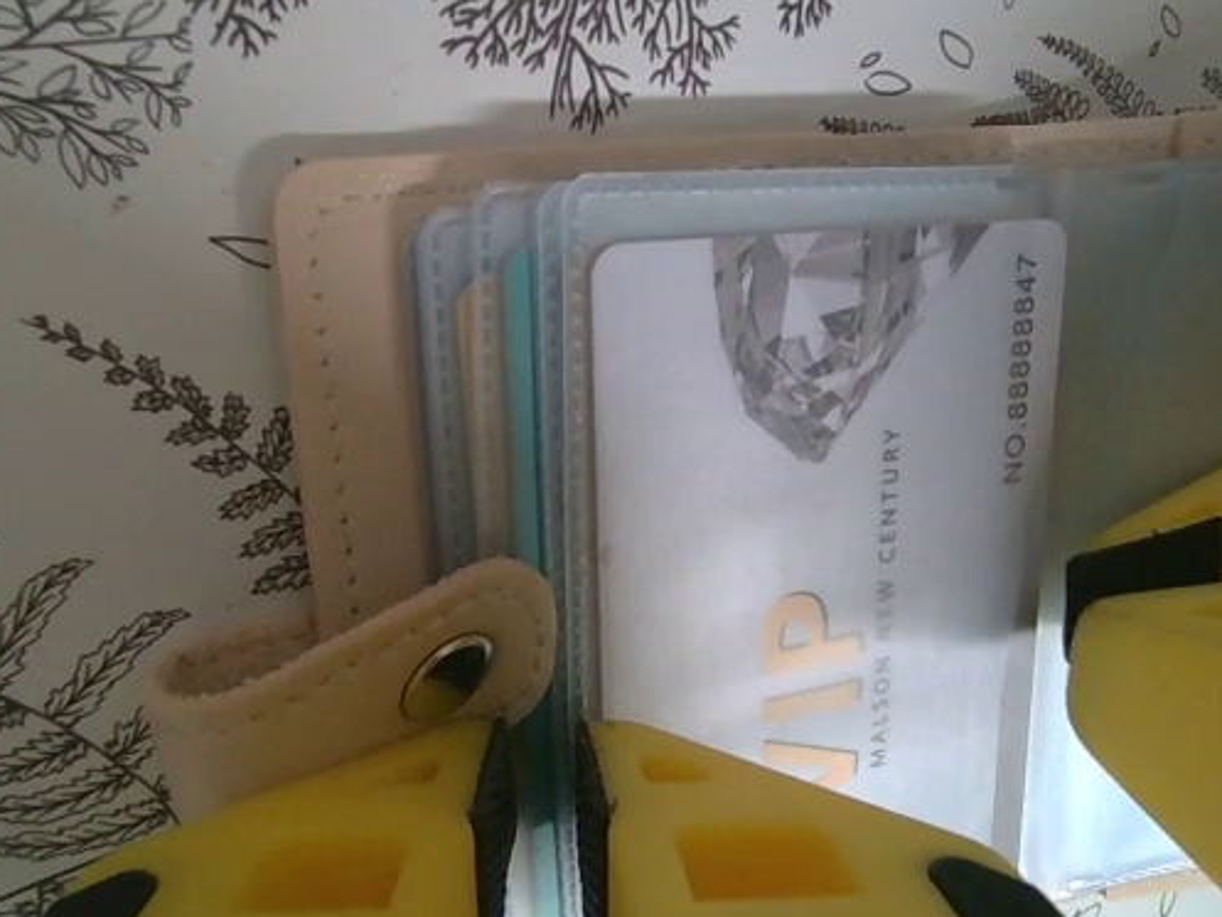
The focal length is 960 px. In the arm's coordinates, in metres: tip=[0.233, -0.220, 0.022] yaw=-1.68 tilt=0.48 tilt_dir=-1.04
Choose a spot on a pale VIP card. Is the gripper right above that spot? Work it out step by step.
Pale VIP card: at (824, 404)
Spot straight below the gripper: (543, 762)
Gap right in the picture ≈ 0.030 m
Gap up in the picture ≈ 0.033 m
Picture right, in the arm's axes = (cos(yaw), sin(yaw)) = (cos(-1.68), sin(-1.68)) = (-0.109, -0.994)
Picture up, in the arm's axes = (-sin(yaw), cos(yaw)) = (0.994, -0.109)
Move = gap right · picture right + gap up · picture up = 0.030 · (-0.109, -0.994) + 0.033 · (0.994, -0.109) = (0.030, -0.033) m
Target = tip + move = (0.233, -0.220) + (0.030, -0.033) = (0.263, -0.253) m
Length of the move = √(0.030² + (-0.033)²) = 0.045 m
Lined up (within 0.02 m)? 0.045 ≥ 0.02, so no
